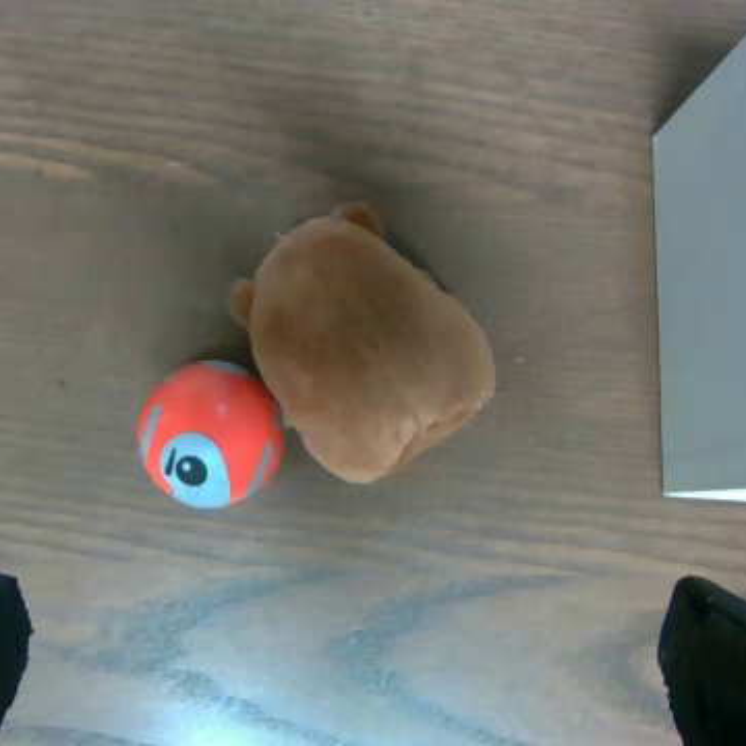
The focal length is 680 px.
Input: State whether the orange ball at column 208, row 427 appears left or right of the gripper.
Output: left
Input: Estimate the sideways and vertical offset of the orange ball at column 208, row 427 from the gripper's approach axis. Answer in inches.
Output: left by 1.8 inches; down by 2.2 inches
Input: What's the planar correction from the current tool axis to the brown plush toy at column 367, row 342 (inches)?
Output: right by 0.5 inches; down by 0.8 inches
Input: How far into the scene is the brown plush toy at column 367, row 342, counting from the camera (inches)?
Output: 9.1 inches
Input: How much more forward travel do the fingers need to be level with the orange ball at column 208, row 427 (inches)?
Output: 5.8 inches
